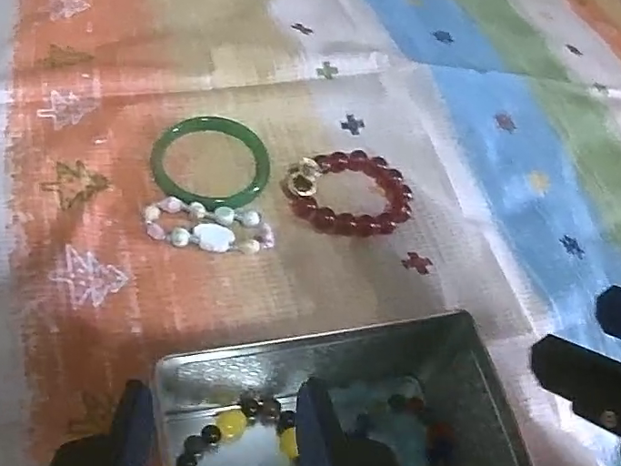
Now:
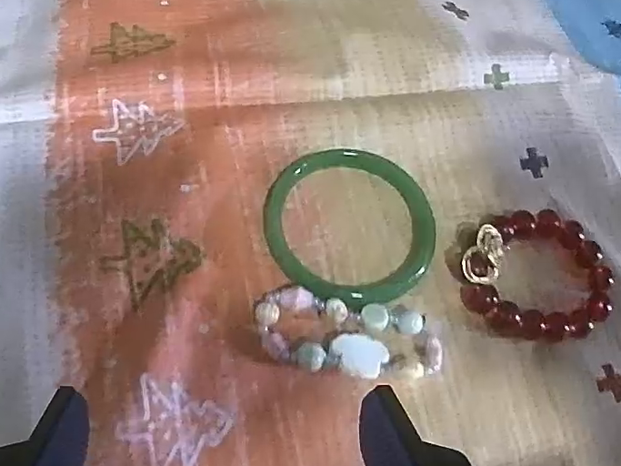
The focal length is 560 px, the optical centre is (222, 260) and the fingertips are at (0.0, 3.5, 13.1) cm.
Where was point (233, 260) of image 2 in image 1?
[130, 184]
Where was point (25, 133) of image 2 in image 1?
out of view
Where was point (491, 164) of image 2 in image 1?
[317, 126]
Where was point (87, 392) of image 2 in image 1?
[30, 257]
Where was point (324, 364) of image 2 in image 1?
[188, 241]
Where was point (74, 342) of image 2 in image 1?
[22, 231]
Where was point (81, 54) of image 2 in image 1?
[29, 63]
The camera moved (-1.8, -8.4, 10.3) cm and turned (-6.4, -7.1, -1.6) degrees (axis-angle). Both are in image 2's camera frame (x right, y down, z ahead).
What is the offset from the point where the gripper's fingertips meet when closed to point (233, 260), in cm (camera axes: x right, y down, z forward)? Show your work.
Same point in image 1: (130, 184)
Lens distortion: small
Corrected for the turn = (130, 184) rotated by (6.4, 7.1, 1.6) degrees = (202, 119)
Shift in y = 119 − 260 = -141 px
Pixels from centre = 119 − 260 = -141 px
Depth = (focal length × move down − pixels from centre × move ahead) / shift = (560 × (-8.4) − (-141) × 10.3) / (-141) = (-4704 − (-1452.3)) / (-141) = -3251.7 / (-141) = 23.1 cm
Right of the camera = (x − centre x) × depth / focal length = (233 − 222) × 23.1 / 560 = 0.5 cm
Down from the camera = (y − centre y) × depth / focal length = (260 − 260) × 23.1 / 560 = 0.0 cm
From the fingertips = (right, down, depth) − fingertips = (0.5, 0.0, 23.1) − (0.0, 3.5, 13.1) = (0.5, -3.5, 10.0) cm
Would the fingertips close on that exact spot? no
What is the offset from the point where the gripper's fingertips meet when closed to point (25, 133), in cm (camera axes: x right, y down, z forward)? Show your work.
Same point in image 1: out of view, so can't triangulate
Depth by eye ≈ 24.7 cm
Right of the camera ≈ -9.3 cm
Down from the camera ≈ -6.0 cm
From the fingertips = (right, down, depth) − fingertips = (-9.3, -6.0, 24.7) − (0.0, 3.5, 13.1) = (-9.3, -9.5, 11.6) cm
Would the fingertips close on that exact spot? no
